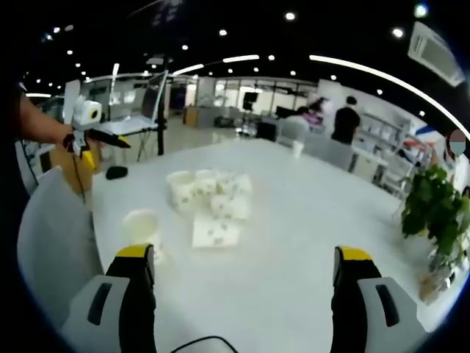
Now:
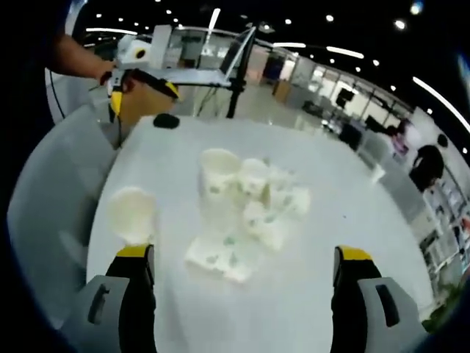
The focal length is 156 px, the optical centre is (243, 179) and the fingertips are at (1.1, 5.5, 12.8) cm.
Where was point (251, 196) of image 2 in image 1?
[211, 194]
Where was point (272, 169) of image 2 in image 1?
[216, 172]
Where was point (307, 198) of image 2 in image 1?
[248, 180]
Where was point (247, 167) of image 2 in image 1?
[199, 175]
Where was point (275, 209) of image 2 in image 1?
[231, 194]
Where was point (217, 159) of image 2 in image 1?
[179, 177]
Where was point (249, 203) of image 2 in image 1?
[212, 198]
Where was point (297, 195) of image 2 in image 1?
[239, 181]
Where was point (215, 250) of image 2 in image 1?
[210, 225]
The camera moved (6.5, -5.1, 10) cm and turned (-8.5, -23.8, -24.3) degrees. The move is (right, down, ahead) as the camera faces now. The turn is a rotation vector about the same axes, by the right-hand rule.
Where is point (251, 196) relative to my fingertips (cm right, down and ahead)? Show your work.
Match in image 1: (211, 194)
Lens distortion: small
Without the rotation = (211, 194) rotated by (8.5, 23.8, 24.3) degrees = (276, 170)
Disparity in y = 170 - 196 = -26 px
Pixels from centre = 170 - 179 = -9 px
Depth = (focal length * move down - pixels from centre * move ahead) / disparity = (156 * (-5.1) - (-9) * 10) / (-26) = (-795.6 - (-90)) / (-26) = -705.6 / (-26) = 27.1 cm
Right of the camera ~ 1.5 cm
Down from the camera ~ 3.1 cm
From the fingertips = (right, down, depth) - fingertips = (1.5, 3.1, 27.1) - (1.1, 5.5, 12.8) = (0.4, -2.4, 14.3) cm
Would the fingertips close on that exact spot? no
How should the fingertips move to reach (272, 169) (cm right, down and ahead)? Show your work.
Match in image 1: (216, 172)
Lens distortion: too large to triangulate
Depth ~ 31.1 cm
Right of the camera ~ 6.0 cm
Down from the camera ~ -1.9 cm
From the fingertips = (right, down, depth) - fingertips = (6.0, -1.9, 31.1) - (1.1, 5.5, 12.8) = (4.9, -7.4, 18.3) cm
Would the fingertips close on that exact spot? no
